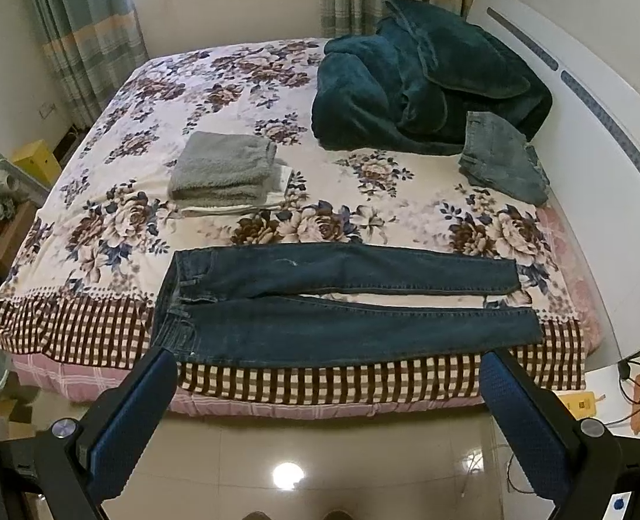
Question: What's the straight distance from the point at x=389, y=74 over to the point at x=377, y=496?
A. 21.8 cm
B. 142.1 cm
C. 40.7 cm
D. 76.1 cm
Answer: B.

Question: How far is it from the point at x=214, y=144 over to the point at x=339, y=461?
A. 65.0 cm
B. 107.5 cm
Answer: B.

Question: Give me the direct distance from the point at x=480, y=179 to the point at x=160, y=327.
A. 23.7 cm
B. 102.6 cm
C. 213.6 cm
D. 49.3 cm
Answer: B.

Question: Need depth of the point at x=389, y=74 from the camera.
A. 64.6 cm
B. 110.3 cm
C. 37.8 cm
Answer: B.

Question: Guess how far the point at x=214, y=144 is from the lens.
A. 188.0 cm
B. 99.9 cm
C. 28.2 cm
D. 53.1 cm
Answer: B.

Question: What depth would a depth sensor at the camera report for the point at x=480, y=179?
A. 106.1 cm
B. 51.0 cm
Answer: A.

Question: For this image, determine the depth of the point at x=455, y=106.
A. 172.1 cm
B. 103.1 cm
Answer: B.

